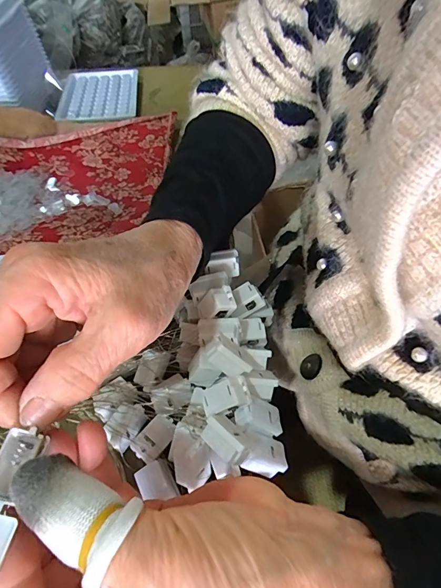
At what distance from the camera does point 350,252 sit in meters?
0.219

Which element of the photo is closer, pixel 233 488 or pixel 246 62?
pixel 233 488

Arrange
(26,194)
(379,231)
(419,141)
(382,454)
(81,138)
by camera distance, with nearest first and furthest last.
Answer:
(419,141) < (379,231) < (382,454) < (26,194) < (81,138)

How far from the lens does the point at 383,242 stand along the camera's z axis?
0.458ft

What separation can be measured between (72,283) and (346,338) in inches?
5.73

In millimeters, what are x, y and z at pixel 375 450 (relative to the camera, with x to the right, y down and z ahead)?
(105, 106, 255)

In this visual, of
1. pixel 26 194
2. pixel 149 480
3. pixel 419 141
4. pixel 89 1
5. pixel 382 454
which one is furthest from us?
pixel 89 1

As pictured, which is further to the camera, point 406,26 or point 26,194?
point 26,194

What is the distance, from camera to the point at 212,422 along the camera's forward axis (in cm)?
20.2

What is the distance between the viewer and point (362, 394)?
0.879 feet

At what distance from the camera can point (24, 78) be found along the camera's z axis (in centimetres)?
46.2

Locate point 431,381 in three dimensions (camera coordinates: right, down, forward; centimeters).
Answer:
(11.0, 4.5, 19.5)

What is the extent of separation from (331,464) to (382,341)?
0.776 feet

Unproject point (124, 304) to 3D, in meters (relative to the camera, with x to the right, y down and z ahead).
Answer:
(-0.038, 0.004, 0.151)

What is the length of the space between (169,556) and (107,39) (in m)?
1.748

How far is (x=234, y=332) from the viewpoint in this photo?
0.225 meters

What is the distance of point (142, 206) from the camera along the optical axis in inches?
14.14

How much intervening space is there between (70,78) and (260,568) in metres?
0.614

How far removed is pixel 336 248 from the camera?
8.84 inches

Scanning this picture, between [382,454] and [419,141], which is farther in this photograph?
[382,454]

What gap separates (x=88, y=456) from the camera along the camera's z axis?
6.61 inches

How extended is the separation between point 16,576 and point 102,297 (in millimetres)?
102

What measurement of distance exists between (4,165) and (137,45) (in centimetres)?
145.0
